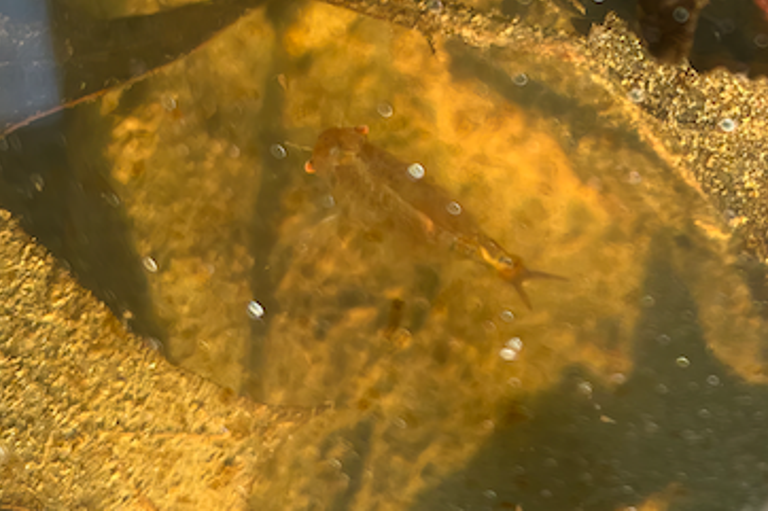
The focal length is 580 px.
Operator: For a two-finger grasp, how wide is the fairy shrimp, in cm?
Robot: 0.4
